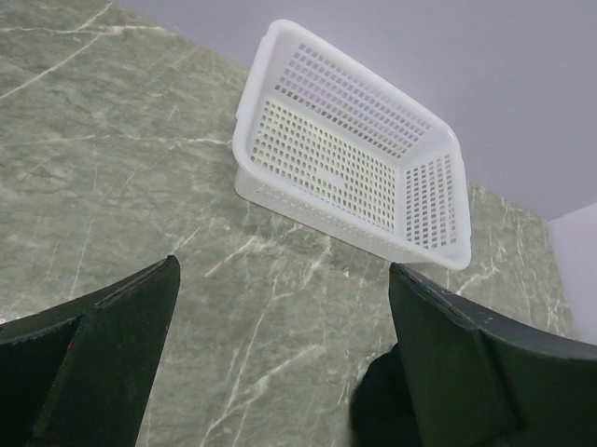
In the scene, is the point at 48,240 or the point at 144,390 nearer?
the point at 144,390

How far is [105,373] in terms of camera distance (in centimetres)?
9.4

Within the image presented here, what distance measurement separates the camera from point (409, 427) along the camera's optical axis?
42.2 centimetres

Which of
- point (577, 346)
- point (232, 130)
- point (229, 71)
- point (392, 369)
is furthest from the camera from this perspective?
point (229, 71)

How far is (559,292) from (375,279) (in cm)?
52.8

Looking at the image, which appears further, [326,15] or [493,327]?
[326,15]

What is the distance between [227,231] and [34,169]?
0.203 m

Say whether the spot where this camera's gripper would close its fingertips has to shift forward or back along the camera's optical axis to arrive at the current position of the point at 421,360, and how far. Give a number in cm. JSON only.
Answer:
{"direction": "back", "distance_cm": 3.9}

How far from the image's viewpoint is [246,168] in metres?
0.354

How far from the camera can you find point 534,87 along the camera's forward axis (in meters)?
0.563

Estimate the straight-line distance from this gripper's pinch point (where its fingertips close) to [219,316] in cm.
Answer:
26.7

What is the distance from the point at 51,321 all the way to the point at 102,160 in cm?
35.8

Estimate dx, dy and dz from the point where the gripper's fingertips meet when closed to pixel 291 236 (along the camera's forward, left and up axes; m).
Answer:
(0.332, 0.002, 0.004)

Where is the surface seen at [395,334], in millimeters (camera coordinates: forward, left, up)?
(505, -136, -151)

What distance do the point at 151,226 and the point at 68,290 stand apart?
9.9 cm

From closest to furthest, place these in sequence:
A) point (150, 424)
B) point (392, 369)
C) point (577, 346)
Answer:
point (577, 346), point (150, 424), point (392, 369)

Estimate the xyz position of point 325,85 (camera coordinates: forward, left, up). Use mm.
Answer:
(545, -42, 211)

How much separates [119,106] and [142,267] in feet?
0.651

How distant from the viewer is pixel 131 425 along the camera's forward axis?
0.109 meters

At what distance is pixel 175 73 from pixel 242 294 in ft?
1.019

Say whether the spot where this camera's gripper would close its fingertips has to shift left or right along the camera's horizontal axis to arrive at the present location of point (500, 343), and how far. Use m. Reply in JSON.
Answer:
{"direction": "right", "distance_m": 0.045}

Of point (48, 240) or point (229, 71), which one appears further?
point (229, 71)

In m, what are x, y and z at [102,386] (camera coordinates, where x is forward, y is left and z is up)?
(0.092, 0.050, -0.041)

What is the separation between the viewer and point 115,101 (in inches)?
16.78

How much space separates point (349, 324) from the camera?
474mm

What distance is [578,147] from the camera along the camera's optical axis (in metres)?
0.674

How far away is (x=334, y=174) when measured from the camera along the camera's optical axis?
56.7 cm
